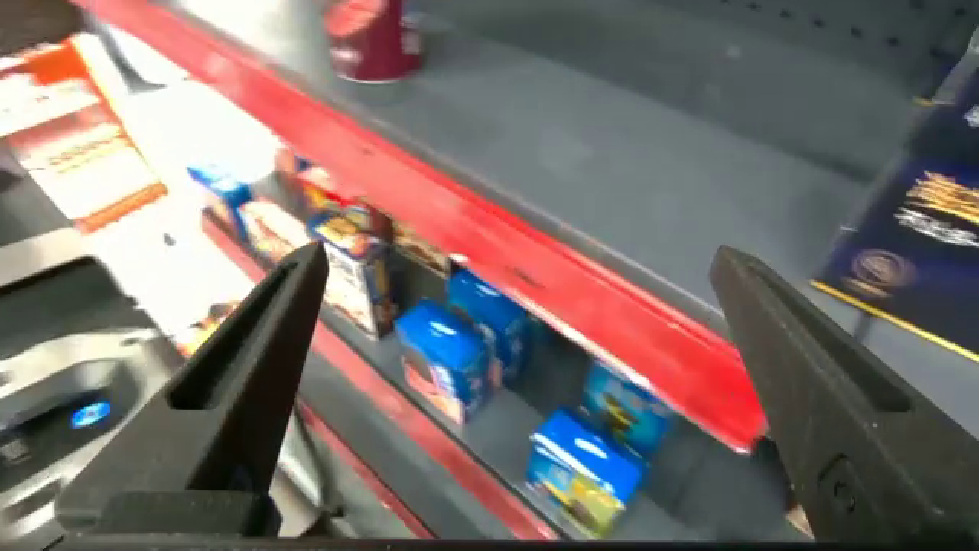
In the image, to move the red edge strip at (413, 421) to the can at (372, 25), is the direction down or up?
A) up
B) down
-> A
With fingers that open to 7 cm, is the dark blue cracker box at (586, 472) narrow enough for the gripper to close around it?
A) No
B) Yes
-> A
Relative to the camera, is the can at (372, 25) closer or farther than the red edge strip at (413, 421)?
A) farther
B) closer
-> B
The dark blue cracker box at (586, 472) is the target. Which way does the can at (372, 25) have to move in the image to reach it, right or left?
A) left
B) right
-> B
